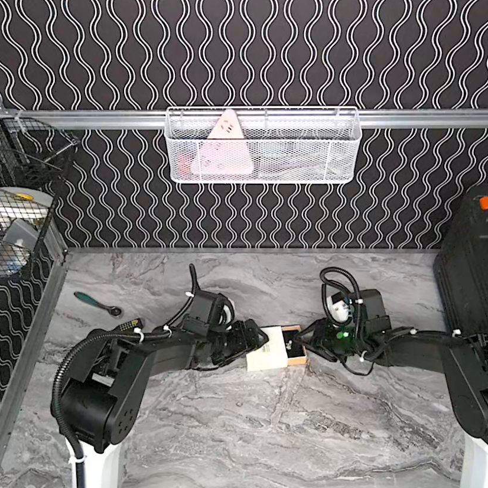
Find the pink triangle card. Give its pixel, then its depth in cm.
(225, 152), 87.8 cm
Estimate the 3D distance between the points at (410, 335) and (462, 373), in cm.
16.2
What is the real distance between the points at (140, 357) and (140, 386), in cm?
3.8
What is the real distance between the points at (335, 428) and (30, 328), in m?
0.786
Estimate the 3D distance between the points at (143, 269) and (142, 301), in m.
0.106
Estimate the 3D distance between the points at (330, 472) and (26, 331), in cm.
80.1
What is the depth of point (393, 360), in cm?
74.5
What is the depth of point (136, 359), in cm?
55.4
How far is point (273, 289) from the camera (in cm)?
115.2
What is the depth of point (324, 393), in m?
0.968
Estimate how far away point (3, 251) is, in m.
0.832
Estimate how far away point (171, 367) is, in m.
0.701
